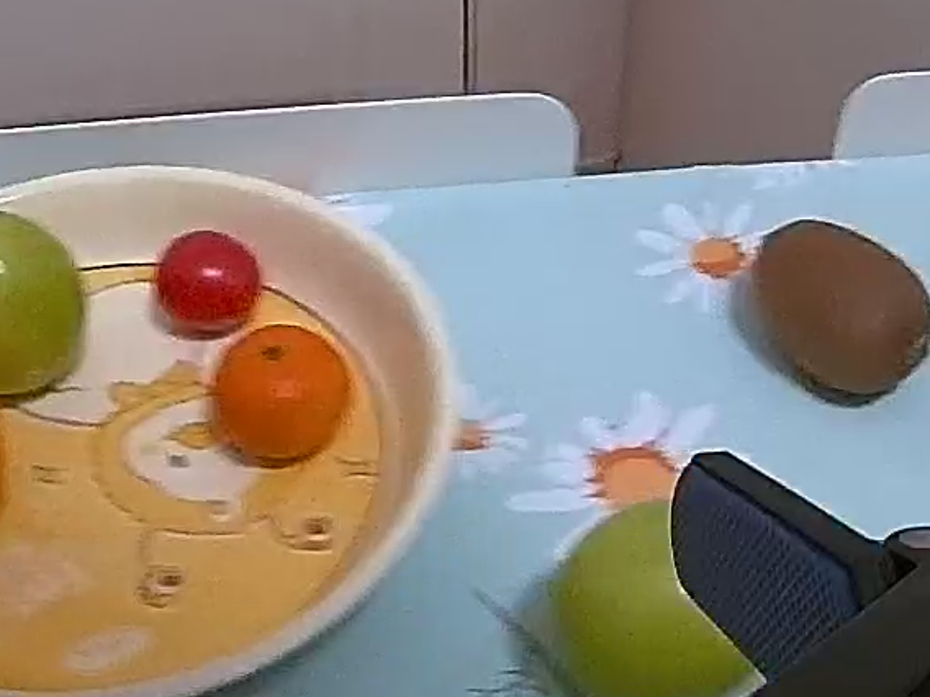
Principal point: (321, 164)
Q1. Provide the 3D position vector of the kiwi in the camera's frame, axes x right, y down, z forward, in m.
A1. (0.159, 0.033, 0.332)

